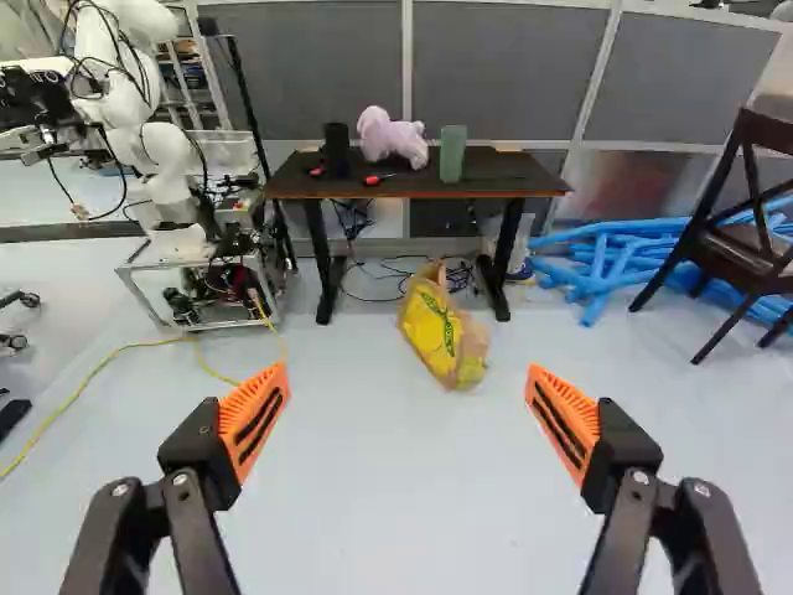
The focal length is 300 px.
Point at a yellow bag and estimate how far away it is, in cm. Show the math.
Position in the image: (435, 331)
Edge pixels: (410, 277), (476, 383)
Apparent span = sqrt((476 - 410)^2 + (383 - 277)^2) = 125 px
Actual span ≈ 48.9 cm
Distance = focal length * actual span / apparent span = 300 * 48.9 / 125 = 117.4 cm
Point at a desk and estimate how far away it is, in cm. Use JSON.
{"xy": [433, 190], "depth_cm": 101.7}
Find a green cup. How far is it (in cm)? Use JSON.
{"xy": [454, 153], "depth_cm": 99.4}
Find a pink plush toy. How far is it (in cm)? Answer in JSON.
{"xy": [390, 140], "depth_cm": 112.3}
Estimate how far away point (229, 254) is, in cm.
113.5
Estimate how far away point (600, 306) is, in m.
1.44
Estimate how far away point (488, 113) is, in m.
1.37
